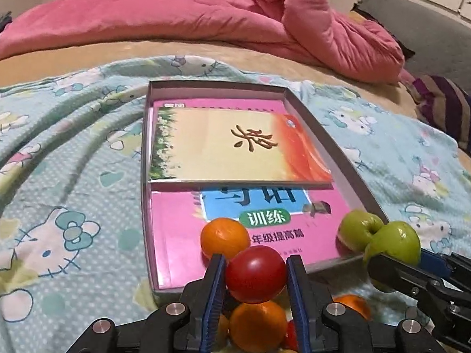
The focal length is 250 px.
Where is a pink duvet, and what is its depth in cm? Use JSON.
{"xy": [223, 22], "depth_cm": 56.5}
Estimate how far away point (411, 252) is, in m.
0.144
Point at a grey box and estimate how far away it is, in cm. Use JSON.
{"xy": [349, 171], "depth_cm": 28.5}
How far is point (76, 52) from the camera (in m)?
0.410
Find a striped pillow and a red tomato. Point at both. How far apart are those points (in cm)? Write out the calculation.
Striped pillow: at (458, 119), depth ≈ 62.8 cm
Red tomato: at (256, 273), depth ≈ 10.8 cm
Difference across the image ≈ 75.4 cm
Depth difference = 62.8 - 10.8 = 52.0 cm
Distance = √(difference across the image² + depth difference²) = √(75.4² + 52.0²) = 91.6 cm
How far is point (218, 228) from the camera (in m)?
0.180
